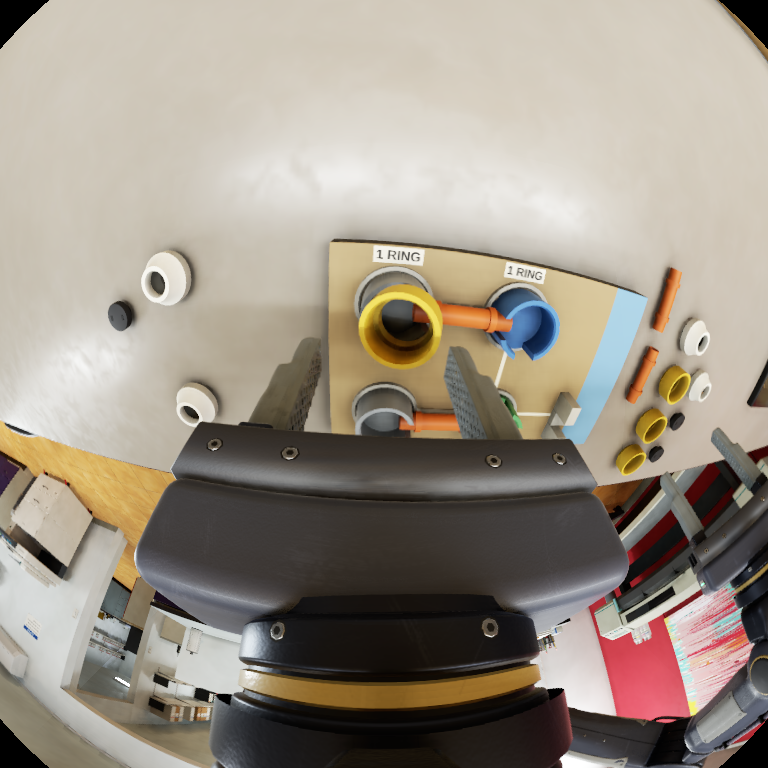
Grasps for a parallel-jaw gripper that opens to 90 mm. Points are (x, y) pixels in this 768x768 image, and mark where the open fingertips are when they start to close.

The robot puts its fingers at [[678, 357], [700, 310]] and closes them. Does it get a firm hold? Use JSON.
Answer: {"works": true}

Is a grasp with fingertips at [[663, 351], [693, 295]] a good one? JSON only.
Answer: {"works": false, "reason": "misses"}

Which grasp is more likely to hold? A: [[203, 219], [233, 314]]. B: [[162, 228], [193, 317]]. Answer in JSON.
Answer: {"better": "B", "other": "misses"}

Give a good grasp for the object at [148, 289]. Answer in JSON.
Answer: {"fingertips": [[160, 240], [185, 309]]}

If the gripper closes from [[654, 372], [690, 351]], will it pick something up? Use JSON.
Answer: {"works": false, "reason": "slips"}

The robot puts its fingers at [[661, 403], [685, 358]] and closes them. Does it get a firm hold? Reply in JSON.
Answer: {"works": true}

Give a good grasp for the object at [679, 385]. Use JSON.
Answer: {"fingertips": [[655, 400], [683, 360]]}

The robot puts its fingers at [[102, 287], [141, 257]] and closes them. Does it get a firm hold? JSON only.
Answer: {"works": false, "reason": "misses"}

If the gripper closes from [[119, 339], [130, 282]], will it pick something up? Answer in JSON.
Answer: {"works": true}

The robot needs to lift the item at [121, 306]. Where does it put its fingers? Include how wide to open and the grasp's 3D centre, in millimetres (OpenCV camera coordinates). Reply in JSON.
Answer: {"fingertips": [[114, 291], [134, 334]], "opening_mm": 54, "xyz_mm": [-275, -75, 237]}

